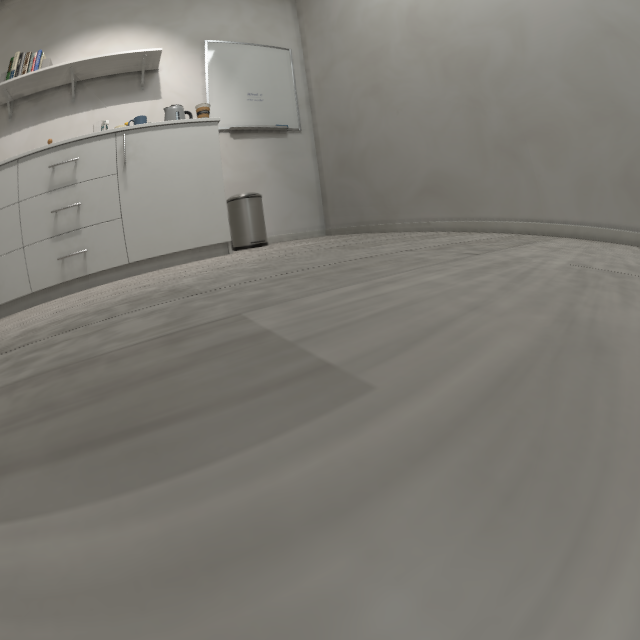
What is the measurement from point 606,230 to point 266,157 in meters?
2.252

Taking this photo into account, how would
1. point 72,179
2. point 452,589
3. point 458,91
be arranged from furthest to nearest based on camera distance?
1. point 458,91
2. point 72,179
3. point 452,589

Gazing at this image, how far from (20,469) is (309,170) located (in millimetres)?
2585

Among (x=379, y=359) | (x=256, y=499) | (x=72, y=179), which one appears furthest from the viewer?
(x=72, y=179)

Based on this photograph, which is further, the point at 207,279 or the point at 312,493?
the point at 207,279

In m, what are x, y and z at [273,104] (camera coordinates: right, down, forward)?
(-0.381, -1.765, 1.954)

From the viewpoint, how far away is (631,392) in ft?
0.255

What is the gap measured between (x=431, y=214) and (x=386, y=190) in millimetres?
393

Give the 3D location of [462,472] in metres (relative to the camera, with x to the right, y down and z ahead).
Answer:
(0.043, 0.046, 0.074)

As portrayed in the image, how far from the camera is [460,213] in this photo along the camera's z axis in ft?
4.623

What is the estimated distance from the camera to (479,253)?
0.537m

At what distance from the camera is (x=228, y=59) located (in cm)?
163.8

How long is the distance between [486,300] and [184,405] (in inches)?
9.64

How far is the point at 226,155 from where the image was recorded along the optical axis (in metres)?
1.887

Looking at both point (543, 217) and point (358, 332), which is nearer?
point (358, 332)

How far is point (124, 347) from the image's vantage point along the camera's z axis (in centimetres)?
22.6

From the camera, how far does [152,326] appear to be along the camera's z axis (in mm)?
282

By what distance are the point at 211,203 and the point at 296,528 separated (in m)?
1.618

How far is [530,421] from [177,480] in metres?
0.129

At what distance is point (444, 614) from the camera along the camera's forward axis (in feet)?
0.116

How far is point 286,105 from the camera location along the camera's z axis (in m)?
2.014

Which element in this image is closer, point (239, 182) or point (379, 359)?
point (379, 359)

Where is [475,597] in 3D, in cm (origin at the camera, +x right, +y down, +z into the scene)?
(3.3, 6.0, 3.7)
